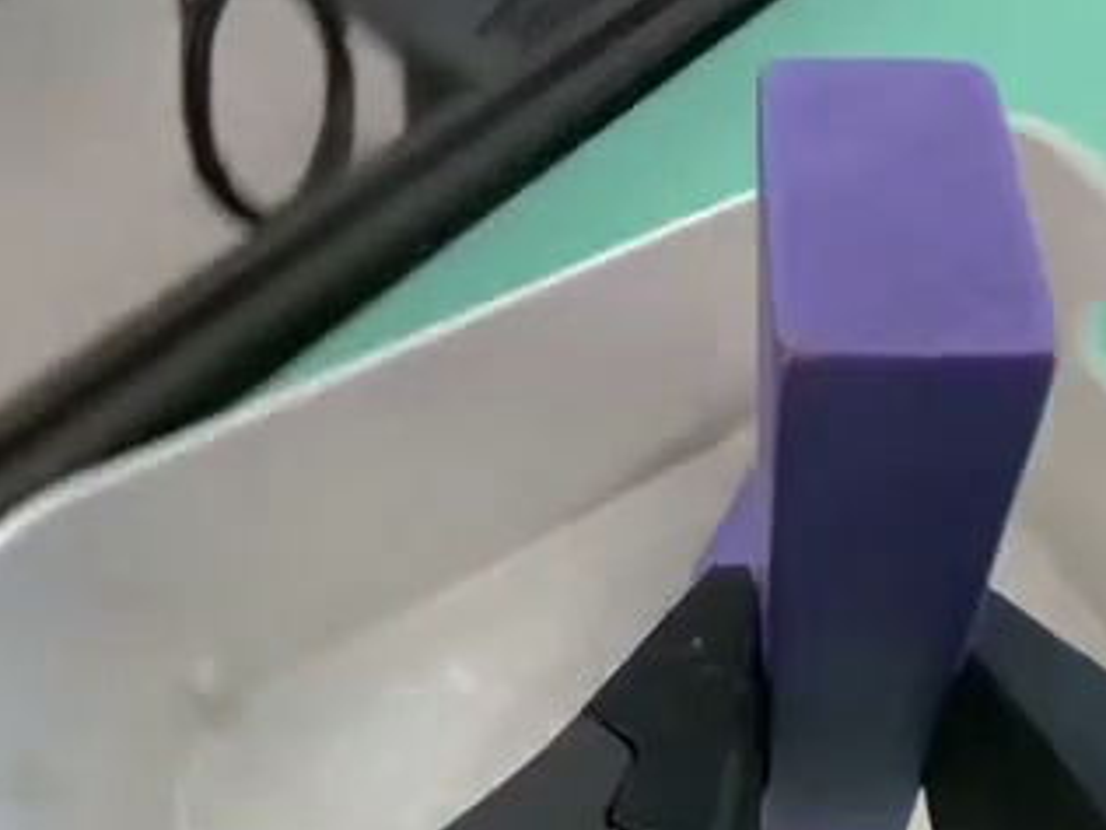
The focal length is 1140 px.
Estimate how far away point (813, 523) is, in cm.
6.9
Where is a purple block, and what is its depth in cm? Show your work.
Location: (908, 302)
Endpoints: (762, 454), (1024, 461)
Apparent size = sqrt((1024 - 762)^2 + (461 - 454)^2) = 262 px
True size ≈ 1.5 cm
Depth = focal length * true size / apparent size = 1140 * 1.5 / 262 = 6.5 cm
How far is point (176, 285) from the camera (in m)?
0.226
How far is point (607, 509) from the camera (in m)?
0.232
